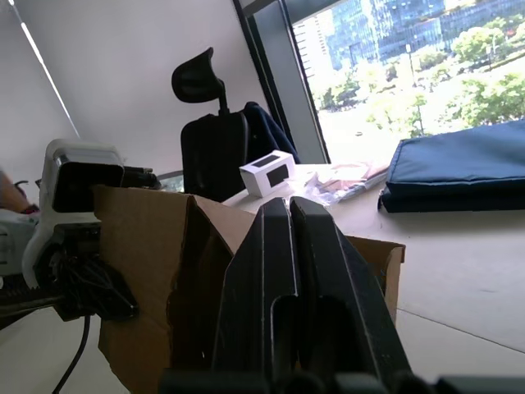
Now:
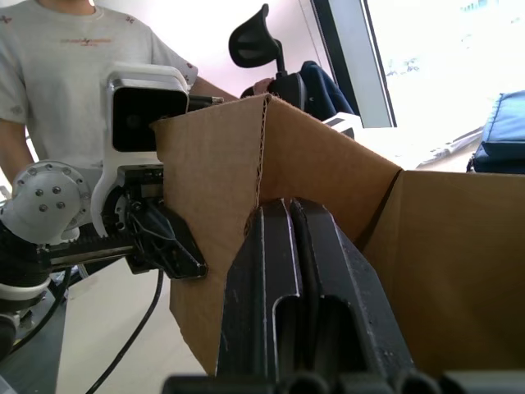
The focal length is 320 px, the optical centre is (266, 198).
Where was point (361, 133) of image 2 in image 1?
[293, 169]
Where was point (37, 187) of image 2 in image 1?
out of view
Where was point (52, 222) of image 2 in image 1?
out of view
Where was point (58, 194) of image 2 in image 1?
out of view
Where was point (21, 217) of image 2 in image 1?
out of view
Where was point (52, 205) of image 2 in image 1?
out of view
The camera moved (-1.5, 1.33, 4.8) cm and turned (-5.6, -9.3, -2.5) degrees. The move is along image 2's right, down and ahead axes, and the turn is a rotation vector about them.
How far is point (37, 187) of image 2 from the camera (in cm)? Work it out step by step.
In image 1: out of view, so can't triangulate
Depth by eye ≈ 22.6 cm
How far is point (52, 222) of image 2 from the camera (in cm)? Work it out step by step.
In image 1: out of view, so can't triangulate
Depth by eye ≈ 23.4 cm
